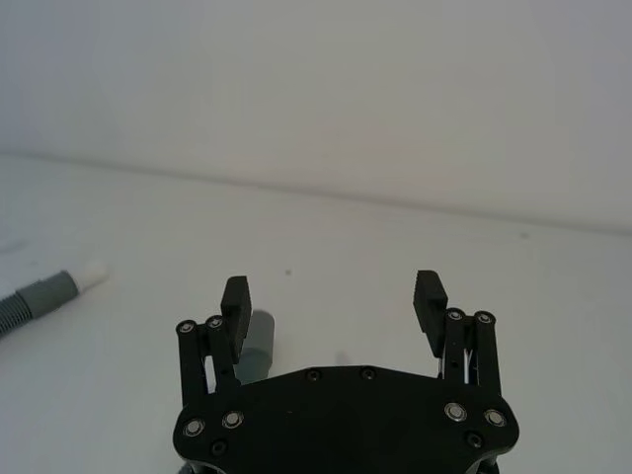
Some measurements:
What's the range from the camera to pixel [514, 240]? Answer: 41.6 centimeters
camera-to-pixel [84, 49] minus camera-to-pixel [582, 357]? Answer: 16.6 centimeters
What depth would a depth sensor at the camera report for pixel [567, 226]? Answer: 44.5 centimeters
